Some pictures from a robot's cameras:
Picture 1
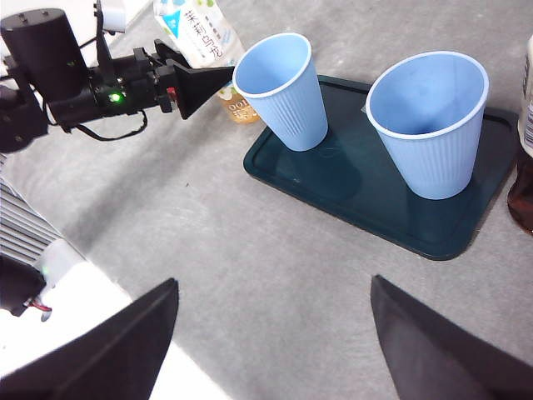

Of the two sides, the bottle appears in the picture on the right.
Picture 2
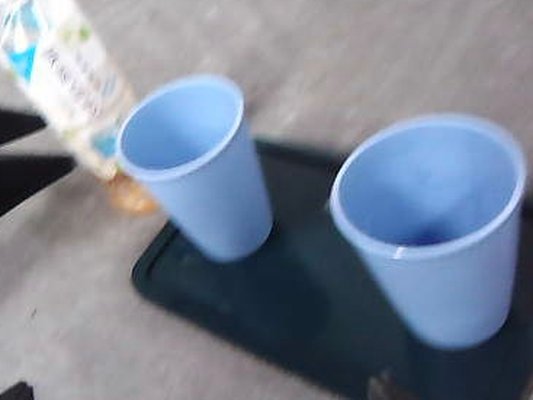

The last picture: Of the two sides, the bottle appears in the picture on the left.
